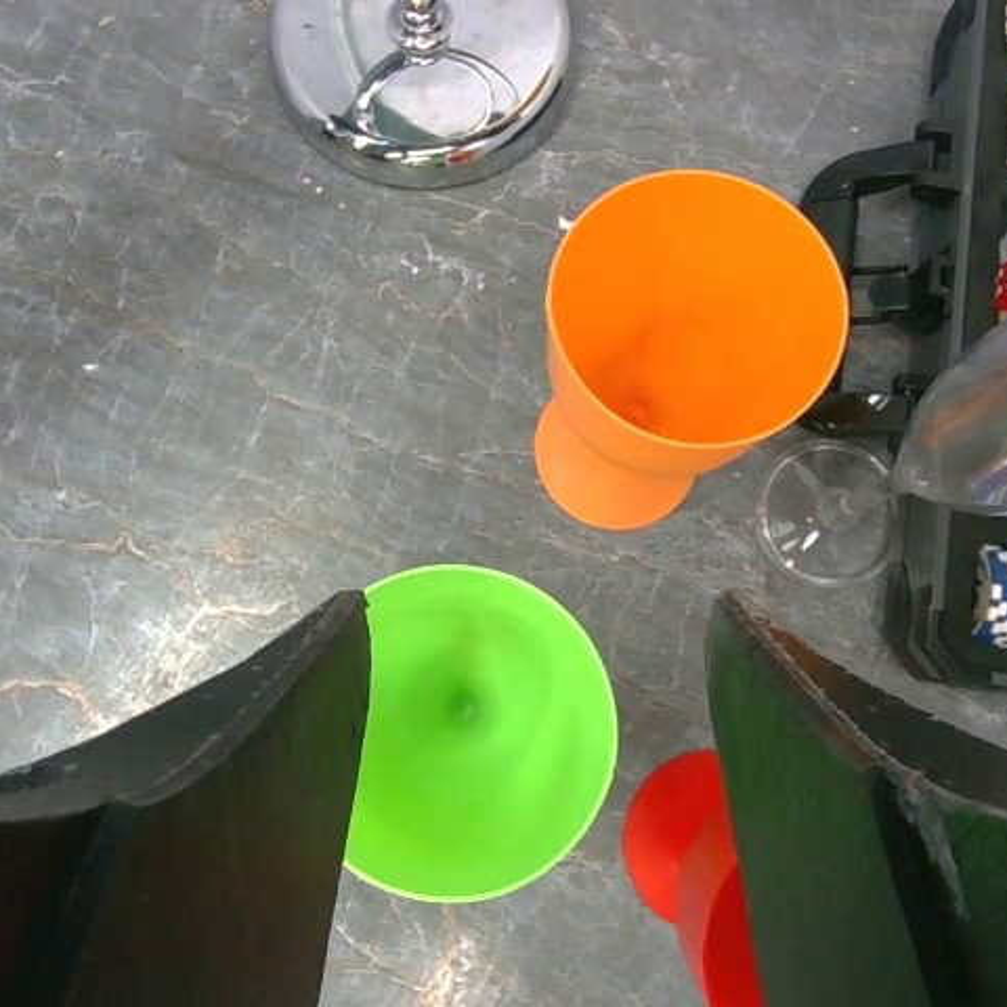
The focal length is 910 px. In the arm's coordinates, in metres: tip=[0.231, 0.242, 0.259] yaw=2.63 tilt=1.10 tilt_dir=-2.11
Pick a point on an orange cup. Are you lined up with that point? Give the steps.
Orange cup: at (697, 294)
Going straight down, the gripper lands at: (513, 655)
Error right in the image ~ 0.062 m
Error up in the image ~ 0.123 m
Image right, in the arm's axes = (cos(yaw), sin(yaw)) = (cos(2.63), sin(2.63)) = (-0.872, 0.490)
Image up, in the arm's axes = (-sin(yaw), cos(yaw)) = (-0.490, -0.872)
Move = error right * image right + error up * image up = 0.062 * (-0.872, 0.490) + 0.123 * (-0.490, -0.872) = (-0.114, -0.077) m
Target = tip + move = (0.231, 0.242) + (-0.114, -0.077) = (0.117, 0.165) m
Distance to move = sqrt((-0.114)**2 + (-0.077)**2) = 0.138 m
Lined up (within 0.02 m)? 0.138 >= 0.02, so no
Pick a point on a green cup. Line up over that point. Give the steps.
Green cup: at (494, 722)
Going straight down, the gripper lands at: (513, 655)
Error right in the image ~ -0.007 m
Error up in the image ~ -0.023 m
Image right, in the arm's axes = (cos(yaw), sin(yaw)) = (cos(2.63), sin(2.63)) = (-0.872, 0.490)
Image up, in the arm's axes = (-sin(yaw), cos(yaw)) = (-0.490, -0.872)
Move = error right * image right + error up * image up = -0.007 * (-0.872, 0.490) + (-0.023) * (-0.490, -0.872) = (0.017, 0.017) m
Target = tip + move = (0.231, 0.242) + (0.017, 0.017) = (0.248, 0.259) m
Distance to move = sqrt(0.017**2 + 0.017**2) = 0.024 m
Lined up to begin with (within 0.02 m)? 0.024 >= 0.02, so no
